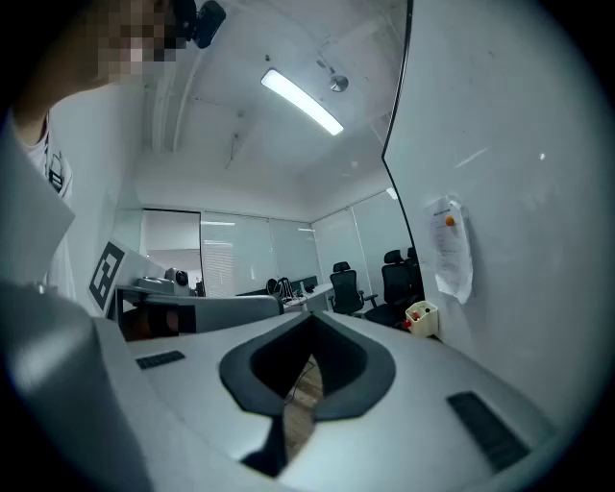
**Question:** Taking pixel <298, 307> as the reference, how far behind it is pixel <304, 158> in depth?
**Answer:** About 2.8 feet.

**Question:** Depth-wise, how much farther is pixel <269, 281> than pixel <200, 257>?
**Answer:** About 1.8 feet.

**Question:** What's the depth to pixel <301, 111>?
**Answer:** About 6.1 feet.

